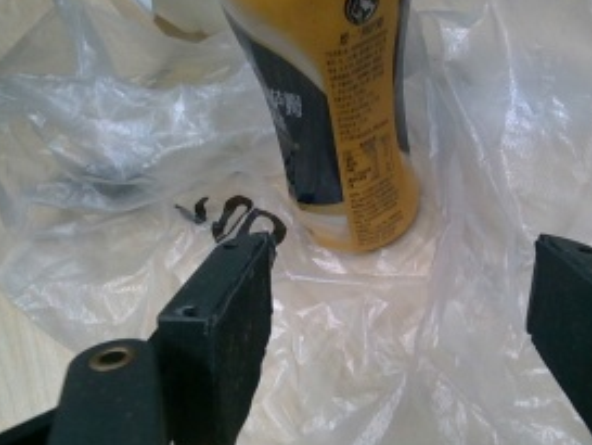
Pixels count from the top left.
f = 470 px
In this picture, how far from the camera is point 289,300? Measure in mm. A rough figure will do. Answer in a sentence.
Relative to the camera, point 289,300 sits at a depth of 202 millimeters.
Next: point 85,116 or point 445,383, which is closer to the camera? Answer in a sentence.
Between point 85,116 and point 445,383, the one more in the foreground is point 445,383.
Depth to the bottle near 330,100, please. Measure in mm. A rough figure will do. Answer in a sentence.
The bottle near 330,100 sits 152 millimeters from the camera.
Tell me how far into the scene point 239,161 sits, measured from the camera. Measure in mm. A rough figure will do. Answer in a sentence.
The range from the camera to point 239,161 is 223 millimeters.
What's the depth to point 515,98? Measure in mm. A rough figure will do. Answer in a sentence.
In this image, the depth of point 515,98 is roughly 180 millimeters.
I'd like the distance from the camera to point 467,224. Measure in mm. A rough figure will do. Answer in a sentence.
The z-distance from the camera to point 467,224 is 185 millimeters.
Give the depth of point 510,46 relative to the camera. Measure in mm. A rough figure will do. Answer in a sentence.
The distance from the camera to point 510,46 is 177 millimeters.
